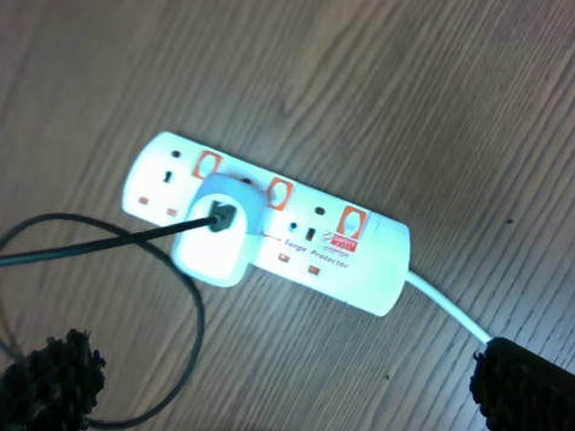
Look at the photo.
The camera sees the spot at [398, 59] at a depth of 0.279 m.
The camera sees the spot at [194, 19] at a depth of 0.294 m.
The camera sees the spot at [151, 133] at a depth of 0.303 m.
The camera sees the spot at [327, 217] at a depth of 0.265 m.
